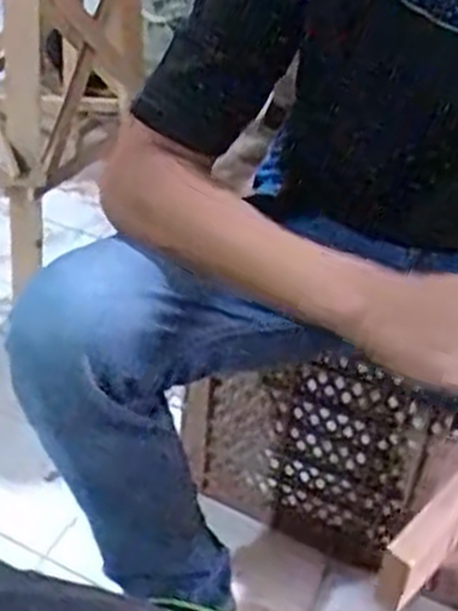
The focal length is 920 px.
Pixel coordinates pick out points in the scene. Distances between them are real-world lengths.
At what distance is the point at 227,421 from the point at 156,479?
37.8cm

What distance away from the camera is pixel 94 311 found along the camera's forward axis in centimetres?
71.4

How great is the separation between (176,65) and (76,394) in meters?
1.05

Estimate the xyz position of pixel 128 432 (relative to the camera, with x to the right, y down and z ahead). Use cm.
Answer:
(-7.9, 9.8, 73.2)

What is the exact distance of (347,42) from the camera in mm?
1189

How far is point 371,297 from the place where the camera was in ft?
1.97

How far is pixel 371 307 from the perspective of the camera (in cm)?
59.1

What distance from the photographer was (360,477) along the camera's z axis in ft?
3.58

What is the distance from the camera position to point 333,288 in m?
0.62

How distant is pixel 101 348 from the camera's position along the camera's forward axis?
27.30 inches

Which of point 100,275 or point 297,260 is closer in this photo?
point 297,260

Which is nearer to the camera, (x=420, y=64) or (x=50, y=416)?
(x=50, y=416)

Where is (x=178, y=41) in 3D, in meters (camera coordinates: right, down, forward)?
(-0.091, -0.483, 1.649)

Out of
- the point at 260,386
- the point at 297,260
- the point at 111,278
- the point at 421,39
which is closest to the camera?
the point at 297,260

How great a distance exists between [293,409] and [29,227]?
1.324ft

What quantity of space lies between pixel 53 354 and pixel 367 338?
26.0 centimetres

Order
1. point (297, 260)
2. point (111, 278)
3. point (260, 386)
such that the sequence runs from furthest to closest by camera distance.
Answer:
point (260, 386) → point (111, 278) → point (297, 260)

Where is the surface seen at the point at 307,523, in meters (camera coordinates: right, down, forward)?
(0.095, 0.265, 1.172)

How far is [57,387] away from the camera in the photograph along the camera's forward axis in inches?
29.15

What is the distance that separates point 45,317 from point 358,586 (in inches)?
22.73

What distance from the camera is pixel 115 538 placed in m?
0.81

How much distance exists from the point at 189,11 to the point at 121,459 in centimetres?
104.9

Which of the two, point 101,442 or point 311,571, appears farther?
point 311,571
